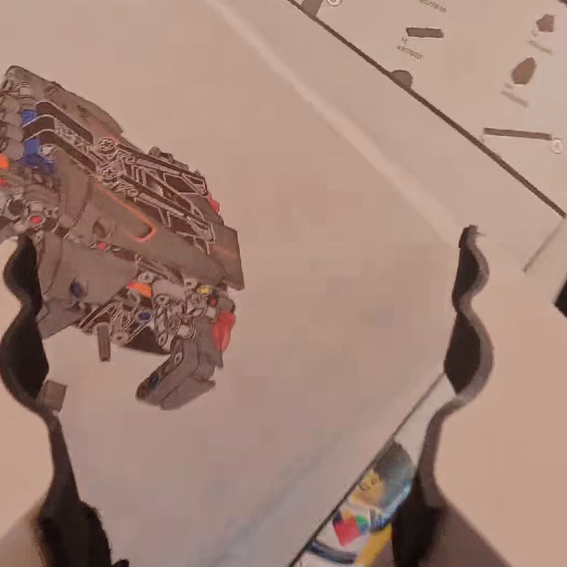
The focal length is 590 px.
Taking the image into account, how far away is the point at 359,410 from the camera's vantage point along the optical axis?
0.169 meters

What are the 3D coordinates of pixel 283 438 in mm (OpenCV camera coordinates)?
(-1, 45, 167)

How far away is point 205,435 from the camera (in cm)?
16.5

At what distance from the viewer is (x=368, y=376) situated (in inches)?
6.66

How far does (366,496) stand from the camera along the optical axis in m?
0.172

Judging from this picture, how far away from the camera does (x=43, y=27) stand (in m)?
0.160

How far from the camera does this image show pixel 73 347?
0.160 metres

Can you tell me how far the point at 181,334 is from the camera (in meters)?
0.165

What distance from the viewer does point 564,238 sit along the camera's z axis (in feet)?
0.576

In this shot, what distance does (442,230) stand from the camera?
0.563 ft
